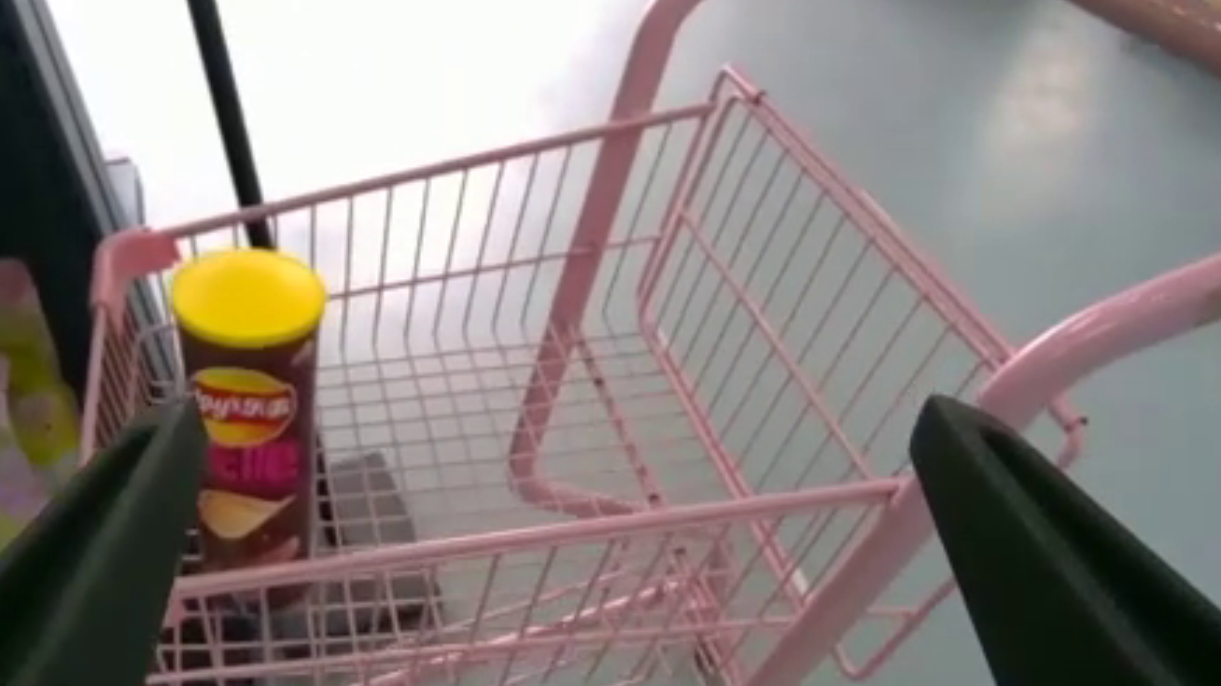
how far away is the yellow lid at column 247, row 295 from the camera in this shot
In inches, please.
16.1 inches
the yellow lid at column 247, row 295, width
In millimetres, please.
67 millimetres
